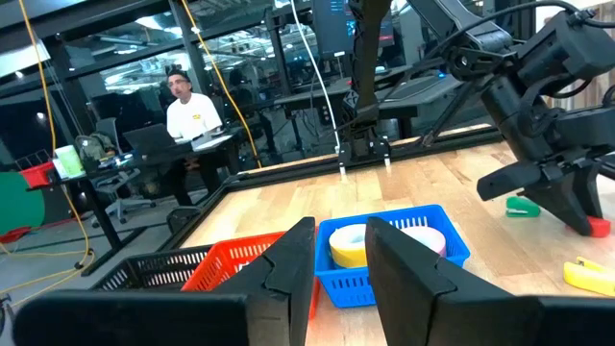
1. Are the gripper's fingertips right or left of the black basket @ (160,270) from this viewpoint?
Right
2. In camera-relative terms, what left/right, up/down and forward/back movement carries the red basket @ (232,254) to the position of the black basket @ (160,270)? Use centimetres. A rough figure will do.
Left: 11cm, down: 3cm and forward: 2cm
